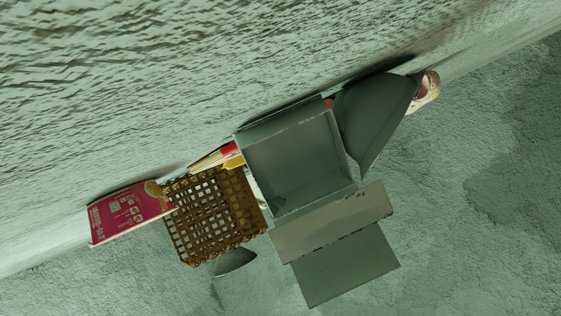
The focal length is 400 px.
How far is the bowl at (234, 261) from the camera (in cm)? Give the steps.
Opposite edges: (211, 275), (256, 253)
Physical size: about 13.9 cm
Apparent size = sqrt((256 - 211)^2 + (275 - 253)^2) = 50 px
Depth = focal length * physical size / apparent size = 400 * 13.9 / 50 = 111.2 cm
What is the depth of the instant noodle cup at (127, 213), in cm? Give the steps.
Opposite edges: (88, 245), (175, 205)
Physical size: about 19.1 cm
Apparent size = sqrt((175 - 88)^2 + (245 - 205)^2) = 96 px
Depth = focal length * physical size / apparent size = 400 * 19.1 / 96 = 79.6 cm
